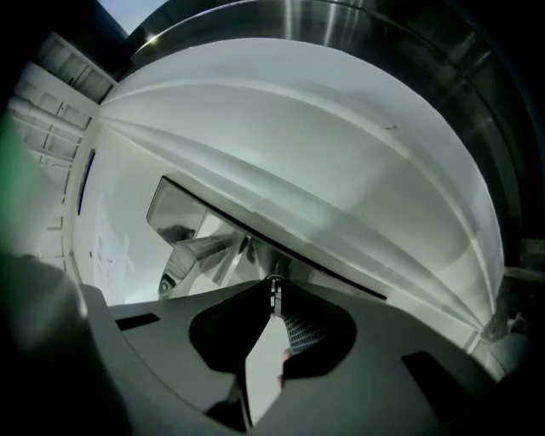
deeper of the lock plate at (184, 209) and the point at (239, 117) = the lock plate at (184, 209)
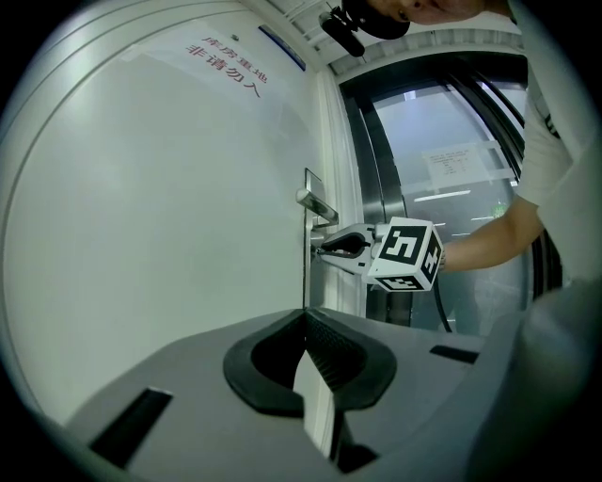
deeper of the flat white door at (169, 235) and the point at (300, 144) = the point at (300, 144)
